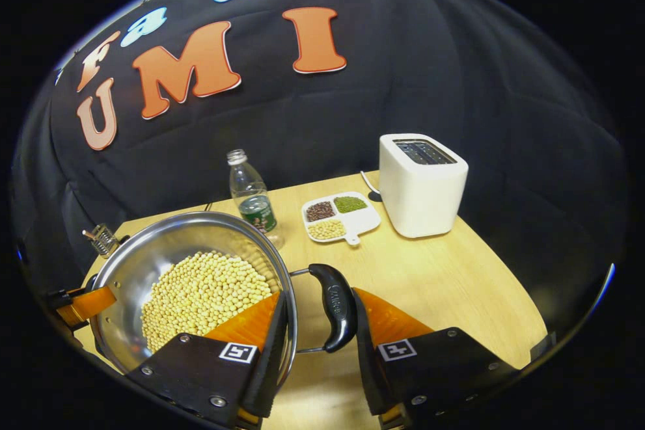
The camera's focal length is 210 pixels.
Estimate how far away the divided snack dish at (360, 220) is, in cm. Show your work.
Actual size ≈ 15.5 cm
Edges: (305, 230), (375, 211)
Size in pixels = √((375 − 305)² + (230 − 211)²) = 73 px
Distance from the camera = focal length × actual size ÷ size in pixels = 210 × 15.5 ÷ 73 = 44.6 cm
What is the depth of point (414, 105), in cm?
59.7
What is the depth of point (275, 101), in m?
0.555
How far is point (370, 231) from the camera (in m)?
0.400
